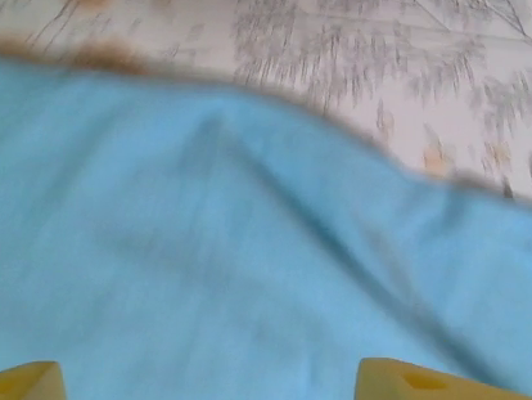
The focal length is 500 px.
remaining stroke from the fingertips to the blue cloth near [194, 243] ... 0.109 m.
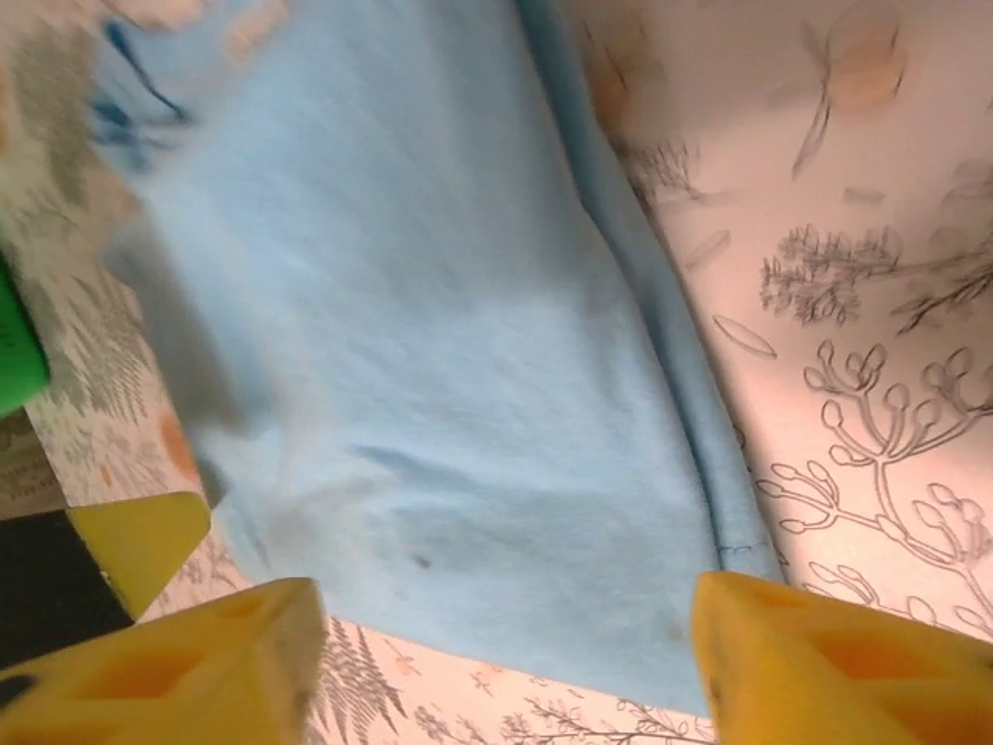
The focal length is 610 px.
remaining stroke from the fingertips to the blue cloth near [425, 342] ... 0.065 m.
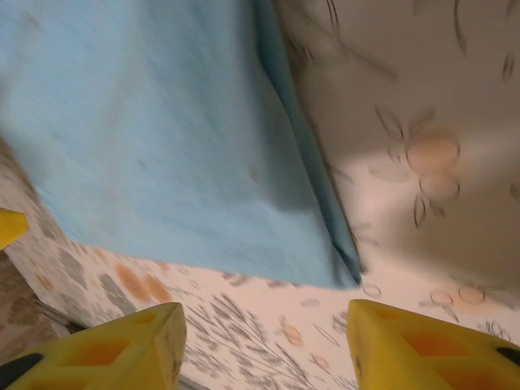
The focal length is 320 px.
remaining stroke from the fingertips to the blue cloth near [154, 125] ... 0.055 m.
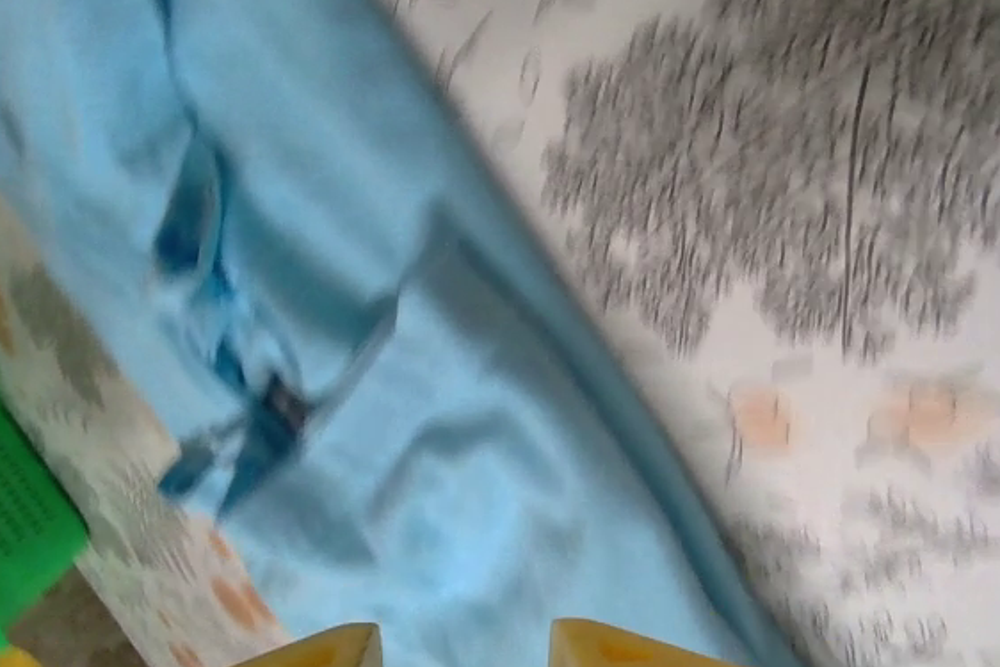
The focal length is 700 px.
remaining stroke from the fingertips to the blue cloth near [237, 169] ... 0.138 m.
